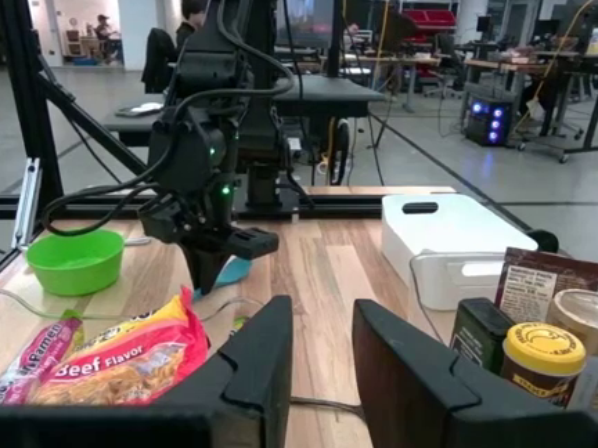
> Left/right offset of the yellow-lidded jar at <546, 354> with respect to the end effector, in mm?
165 to the right
> What is the forward (approach-axis) distance from the jaw tips to the ramen packet at <146, 354>, in mm? Leave out the unit.
139
> Still short of the yellow-lidded jar at <546, 354> after the jaws advance 90 millimetres straight ahead?
yes
